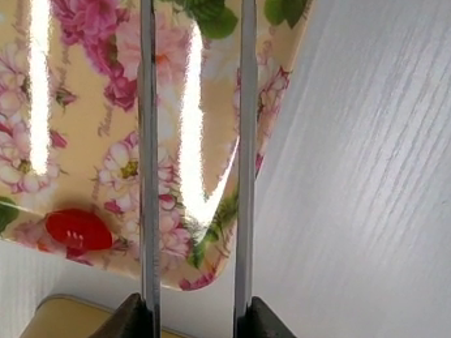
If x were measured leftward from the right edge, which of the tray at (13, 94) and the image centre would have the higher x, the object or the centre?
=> the object
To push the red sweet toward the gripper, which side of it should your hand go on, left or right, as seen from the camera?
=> left
